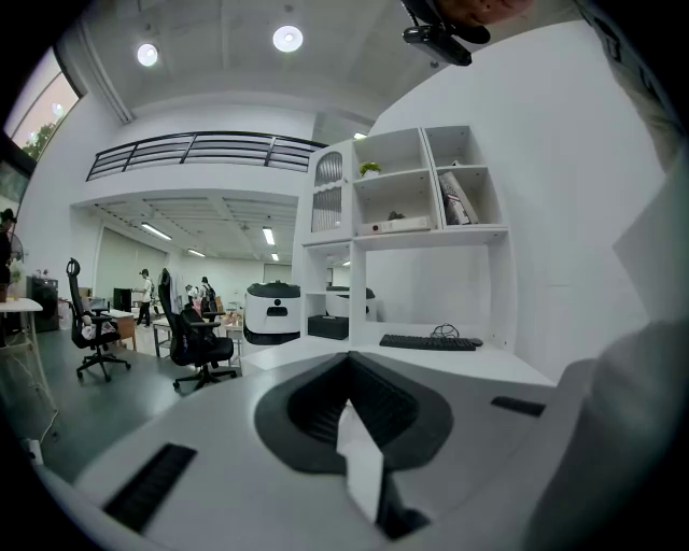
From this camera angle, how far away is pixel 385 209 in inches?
37.99

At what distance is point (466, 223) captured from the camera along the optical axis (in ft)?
1.89

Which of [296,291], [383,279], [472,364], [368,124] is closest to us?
[472,364]

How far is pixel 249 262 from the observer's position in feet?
16.82

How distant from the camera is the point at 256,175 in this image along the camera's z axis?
208.0 centimetres

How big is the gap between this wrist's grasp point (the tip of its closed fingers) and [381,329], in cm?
83.1

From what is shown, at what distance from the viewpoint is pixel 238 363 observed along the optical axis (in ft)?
6.40

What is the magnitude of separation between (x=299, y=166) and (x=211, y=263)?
15.030 feet

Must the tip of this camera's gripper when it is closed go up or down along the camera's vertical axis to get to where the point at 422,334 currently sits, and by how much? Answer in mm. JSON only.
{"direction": "down", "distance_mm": 275}

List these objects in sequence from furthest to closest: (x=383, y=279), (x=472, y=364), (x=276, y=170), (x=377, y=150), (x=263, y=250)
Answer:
(x=263, y=250), (x=276, y=170), (x=383, y=279), (x=377, y=150), (x=472, y=364)

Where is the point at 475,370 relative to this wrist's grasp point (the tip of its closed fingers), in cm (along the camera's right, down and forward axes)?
(40.3, 26.2, 28.0)

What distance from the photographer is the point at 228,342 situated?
1374 millimetres

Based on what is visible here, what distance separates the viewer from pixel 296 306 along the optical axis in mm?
1320

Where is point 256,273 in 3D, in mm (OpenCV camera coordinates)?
(-3109, 51, 5202)

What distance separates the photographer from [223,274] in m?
4.74

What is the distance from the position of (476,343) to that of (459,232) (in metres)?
0.51

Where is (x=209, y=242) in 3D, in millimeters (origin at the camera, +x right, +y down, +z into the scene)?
(-4533, -986, 4384)

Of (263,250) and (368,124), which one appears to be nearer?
(368,124)

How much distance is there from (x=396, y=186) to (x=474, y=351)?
2.943 ft

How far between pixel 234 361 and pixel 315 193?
8.377ft

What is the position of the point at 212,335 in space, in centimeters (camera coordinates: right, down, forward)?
(-131.0, 61.7, 126.3)

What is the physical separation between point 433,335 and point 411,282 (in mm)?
699

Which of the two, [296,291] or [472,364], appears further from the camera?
[296,291]

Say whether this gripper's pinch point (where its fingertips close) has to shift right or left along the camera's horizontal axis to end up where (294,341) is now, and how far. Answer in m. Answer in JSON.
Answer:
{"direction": "left", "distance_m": 0.267}

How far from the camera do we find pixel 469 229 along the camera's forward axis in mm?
568

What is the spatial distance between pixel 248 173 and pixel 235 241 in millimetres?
3216

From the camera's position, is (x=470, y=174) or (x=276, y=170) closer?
(x=470, y=174)
